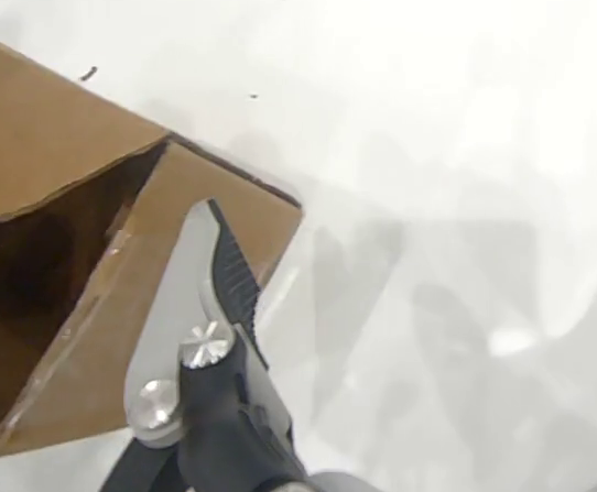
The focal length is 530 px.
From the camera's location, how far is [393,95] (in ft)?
0.67

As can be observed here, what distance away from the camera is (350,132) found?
0.21 m

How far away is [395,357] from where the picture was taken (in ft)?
0.62

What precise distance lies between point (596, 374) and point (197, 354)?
0.14 meters

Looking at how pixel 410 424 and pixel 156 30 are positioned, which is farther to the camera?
pixel 156 30

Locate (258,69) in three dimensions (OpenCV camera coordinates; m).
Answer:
(-0.016, -0.073, 0.227)

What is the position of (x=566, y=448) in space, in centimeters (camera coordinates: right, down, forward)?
(8.5, 6.7, 16.3)

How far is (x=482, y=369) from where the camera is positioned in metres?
0.18

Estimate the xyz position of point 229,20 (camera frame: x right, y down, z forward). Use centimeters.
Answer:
(-3.0, -9.7, 23.6)

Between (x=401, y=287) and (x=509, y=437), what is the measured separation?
0.200 feet

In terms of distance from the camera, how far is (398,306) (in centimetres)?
19.0

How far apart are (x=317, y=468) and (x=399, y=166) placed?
0.11 m

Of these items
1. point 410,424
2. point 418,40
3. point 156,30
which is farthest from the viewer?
point 156,30

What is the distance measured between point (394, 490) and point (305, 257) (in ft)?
0.28

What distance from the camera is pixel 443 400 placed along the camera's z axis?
0.591ft

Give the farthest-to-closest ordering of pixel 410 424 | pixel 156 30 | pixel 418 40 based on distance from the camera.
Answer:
pixel 156 30, pixel 418 40, pixel 410 424

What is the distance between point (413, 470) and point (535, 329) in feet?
0.20

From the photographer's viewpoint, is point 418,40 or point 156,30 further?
point 156,30

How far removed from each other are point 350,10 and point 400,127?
0.06 m

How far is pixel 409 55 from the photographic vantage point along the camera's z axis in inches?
8.05

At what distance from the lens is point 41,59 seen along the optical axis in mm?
265

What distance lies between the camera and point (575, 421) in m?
0.16

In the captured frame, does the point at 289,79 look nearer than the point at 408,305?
No
